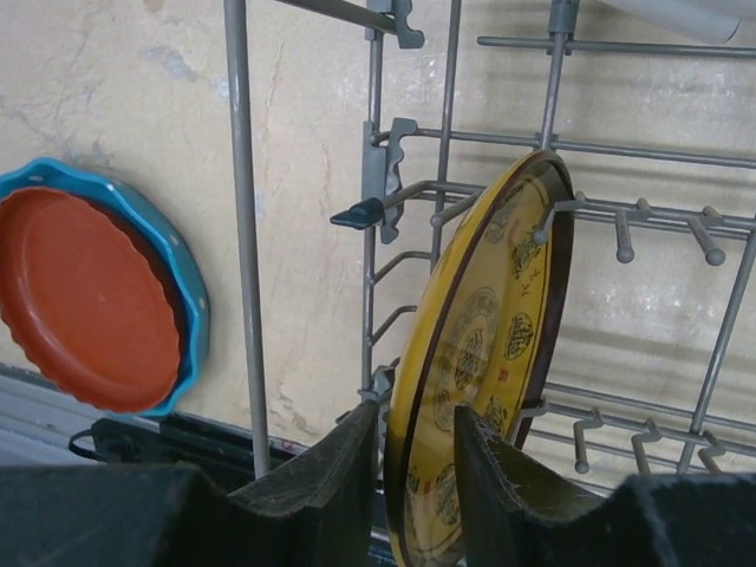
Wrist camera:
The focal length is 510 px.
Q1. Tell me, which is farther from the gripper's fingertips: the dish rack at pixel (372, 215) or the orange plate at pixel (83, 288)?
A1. The orange plate

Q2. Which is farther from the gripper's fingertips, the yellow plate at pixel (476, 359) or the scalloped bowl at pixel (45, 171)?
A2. The scalloped bowl

